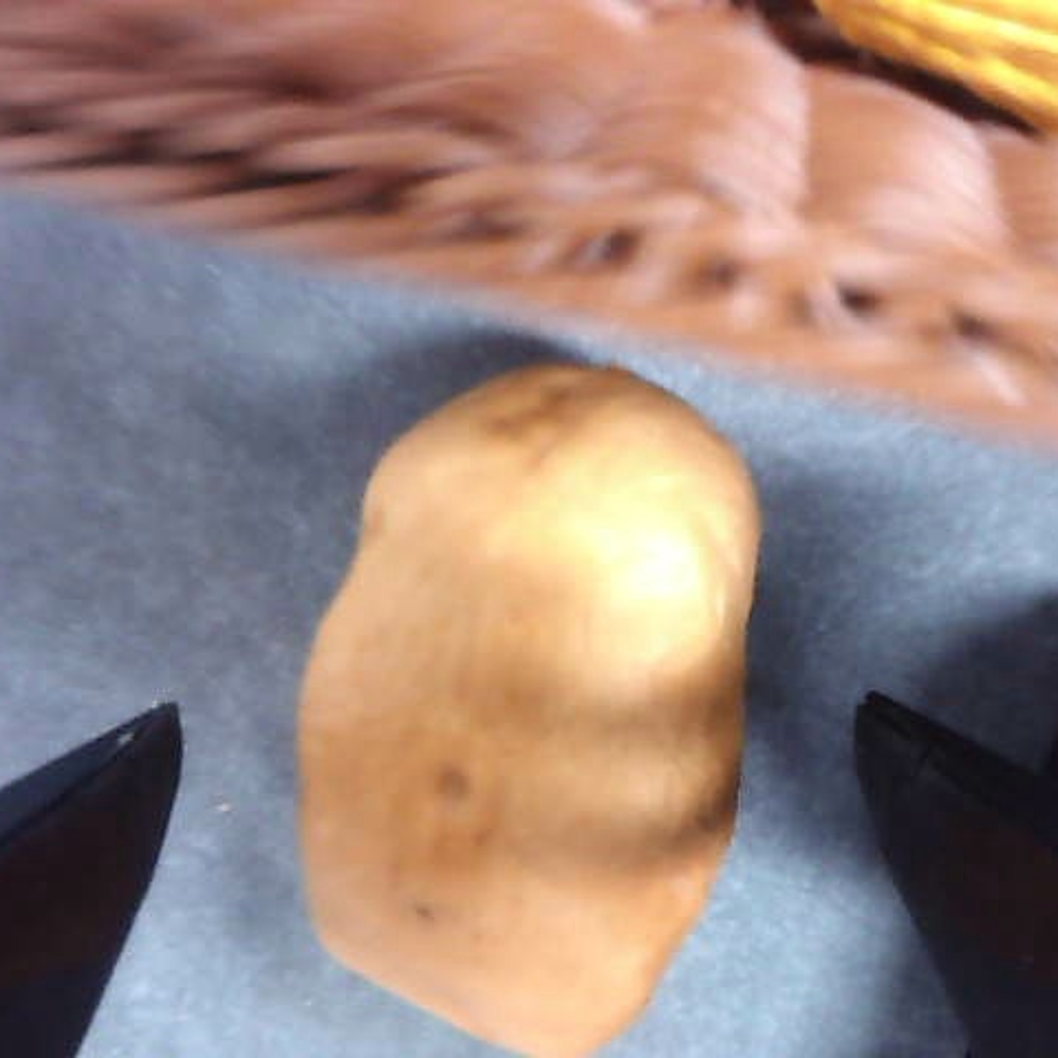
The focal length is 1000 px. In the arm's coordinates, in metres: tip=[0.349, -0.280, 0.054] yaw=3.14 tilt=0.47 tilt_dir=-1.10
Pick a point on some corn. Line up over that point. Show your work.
Corn: pixel (1032, 54)
Where the gripper would land: (520, 732)
Gap right in the picture ≈ 0.071 m
Gap up in the picture ≈ 0.095 m
Picture right, in the arm's axes = (cos(yaw), sin(yaw)) = (cos(3.14), sin(3.14)) = (-1.000, 0.002)
Picture up, in the arm's axes = (-sin(yaw), cos(yaw)) = (-0.002, -1.000)
Move = gap right * picture right + gap up * picture up = 0.071 * (-1.000, 0.002) + 0.095 * (-0.002, -1.000) = (-0.071, -0.095) m
Goal = tip + move = (0.349, -0.280) + (-0.071, -0.095) = (0.278, -0.375) m
Distance to move = sqrt((-0.071)^2 + (-0.095)^2) = 0.119 m
Lined up already (within 0.02 m)? 0.119 >= 0.02, so no
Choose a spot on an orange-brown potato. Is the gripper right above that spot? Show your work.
Orange-brown potato: pixel (536, 686)
Where the gripper would land: (520, 732)
Gap right in the picture ≈ 0.006 m
Gap up in the picture ≈ 0.008 m
Picture right, in the arm's axes = (cos(yaw), sin(yaw)) = (cos(3.14), sin(3.14)) = (-1.000, 0.002)
Picture up, in the arm's axes = (-sin(yaw), cos(yaw)) = (-0.002, -1.000)
Move = gap right * picture right + gap up * picture up = 0.006 * (-1.000, 0.002) + 0.008 * (-0.002, -1.000) = (-0.006, -0.008) m
Goal = tip + move = (0.349, -0.280) + (-0.006, -0.008) = (0.343, -0.288) m
Distance to move = sqrt((-0.006)^2 + (-0.008)^2) = 0.010 m
Lined up (within 0.02 m)? 0.010 < 0.02, so yes
